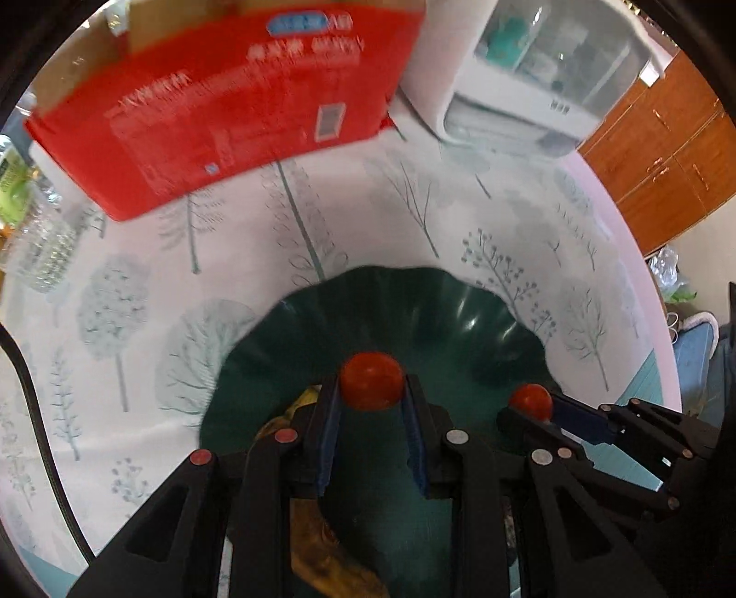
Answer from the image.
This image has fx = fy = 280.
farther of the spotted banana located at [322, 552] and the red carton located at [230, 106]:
The red carton
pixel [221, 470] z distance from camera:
6.8 cm
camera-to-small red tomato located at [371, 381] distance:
11.0 cm
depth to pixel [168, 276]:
16.9 cm
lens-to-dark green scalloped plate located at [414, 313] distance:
17.4 cm
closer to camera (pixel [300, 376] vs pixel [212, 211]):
Pixel [300, 376]
